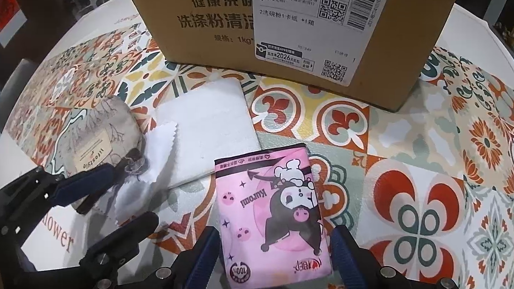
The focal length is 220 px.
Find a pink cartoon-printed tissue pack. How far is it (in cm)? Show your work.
Pixel: (272, 230)
Edges: (218, 227), (319, 209)
Apparent size = √((319 − 218)² + (227 − 209)²) = 103 px
Physical size ≈ 5.0 cm
Depth = focal length × physical size ÷ apparent size = 220 × 5.0 ÷ 103 = 10.7 cm
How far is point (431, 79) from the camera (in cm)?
16.3
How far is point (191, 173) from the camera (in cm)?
14.2
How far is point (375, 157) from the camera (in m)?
0.138
